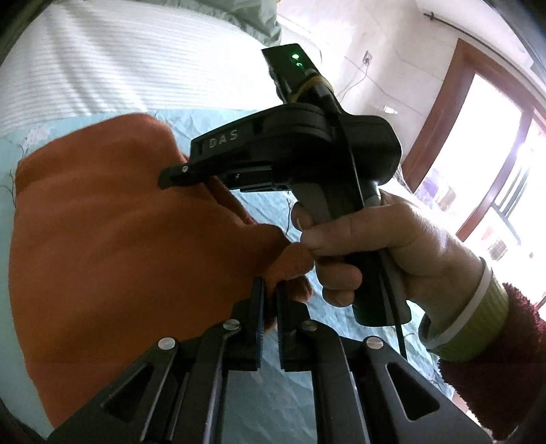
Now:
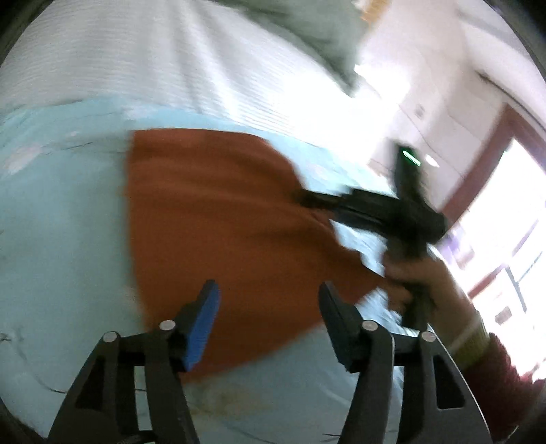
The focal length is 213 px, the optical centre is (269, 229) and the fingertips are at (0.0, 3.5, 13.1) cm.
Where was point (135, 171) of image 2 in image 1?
[17, 206]
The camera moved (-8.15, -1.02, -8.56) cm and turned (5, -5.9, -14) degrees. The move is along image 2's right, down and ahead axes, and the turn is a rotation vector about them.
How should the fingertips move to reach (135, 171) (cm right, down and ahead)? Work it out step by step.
Match in image 1: (17, 206)
Lens distortion: too large to triangulate
Depth by eye ≈ 22.8 cm
Right of the camera ≈ -17.3 cm
Down from the camera ≈ -7.4 cm
Offset = (right, down, depth) − fingertips = (-17.3, -7.4, 22.8) − (0.0, 3.5, 13.1) = (-17.3, -10.9, 9.7) cm
Between the fingers? no
